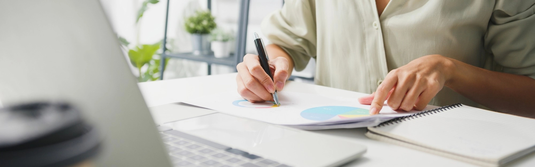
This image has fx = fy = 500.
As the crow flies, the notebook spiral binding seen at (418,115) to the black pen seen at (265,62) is 0.233 m.
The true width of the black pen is 0.013 m.
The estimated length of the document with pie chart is 0.275 m.
